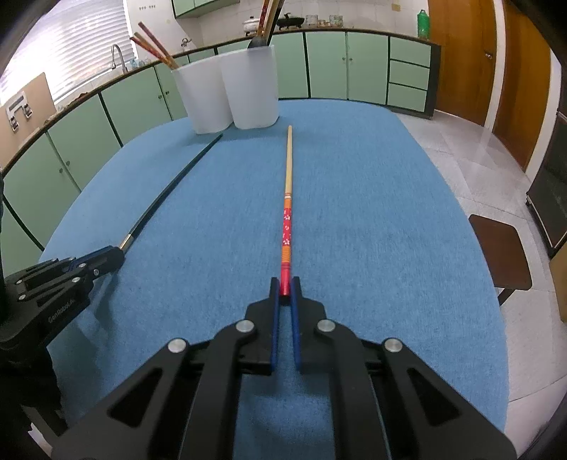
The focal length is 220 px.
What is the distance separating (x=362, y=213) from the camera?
16.4 centimetres

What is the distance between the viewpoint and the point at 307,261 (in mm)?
142

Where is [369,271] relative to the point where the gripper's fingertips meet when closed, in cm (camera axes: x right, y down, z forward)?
(5.4, -1.0, 0.2)

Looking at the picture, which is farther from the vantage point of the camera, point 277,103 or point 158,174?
point 277,103

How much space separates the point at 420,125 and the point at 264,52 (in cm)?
183.8

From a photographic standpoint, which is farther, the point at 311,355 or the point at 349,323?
the point at 349,323

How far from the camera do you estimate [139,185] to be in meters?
0.241

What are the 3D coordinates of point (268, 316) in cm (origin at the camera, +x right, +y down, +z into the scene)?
(-0.6, 3.4, 8.3)

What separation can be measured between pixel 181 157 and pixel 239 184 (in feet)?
0.431

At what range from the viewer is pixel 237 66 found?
216 millimetres

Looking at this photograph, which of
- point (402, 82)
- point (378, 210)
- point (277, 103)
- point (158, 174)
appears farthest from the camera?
point (402, 82)

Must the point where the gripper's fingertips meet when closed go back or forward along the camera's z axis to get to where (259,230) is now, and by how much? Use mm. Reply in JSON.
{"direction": "forward", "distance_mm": 35}

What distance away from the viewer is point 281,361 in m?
0.102

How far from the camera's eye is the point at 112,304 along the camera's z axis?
13.1 centimetres

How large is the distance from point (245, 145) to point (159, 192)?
0.402ft

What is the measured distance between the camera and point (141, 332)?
116 millimetres

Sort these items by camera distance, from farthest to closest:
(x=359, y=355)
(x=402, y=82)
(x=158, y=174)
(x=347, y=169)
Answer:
(x=402, y=82) > (x=158, y=174) > (x=347, y=169) > (x=359, y=355)

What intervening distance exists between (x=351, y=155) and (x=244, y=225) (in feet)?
0.461

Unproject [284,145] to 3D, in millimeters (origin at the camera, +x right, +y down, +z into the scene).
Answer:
(0, -104, 248)

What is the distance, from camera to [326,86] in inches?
66.02

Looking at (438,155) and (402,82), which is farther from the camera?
(402,82)

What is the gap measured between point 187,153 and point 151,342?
25.1 cm

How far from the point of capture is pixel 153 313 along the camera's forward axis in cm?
12.5

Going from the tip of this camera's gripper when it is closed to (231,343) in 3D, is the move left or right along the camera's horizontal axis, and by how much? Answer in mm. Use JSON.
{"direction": "left", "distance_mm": 19}

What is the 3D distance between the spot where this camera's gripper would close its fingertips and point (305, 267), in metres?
0.021

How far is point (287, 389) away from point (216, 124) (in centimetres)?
34.2

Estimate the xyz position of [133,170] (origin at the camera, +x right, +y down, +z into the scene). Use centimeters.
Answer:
(-24.1, -9.9, 27.9)
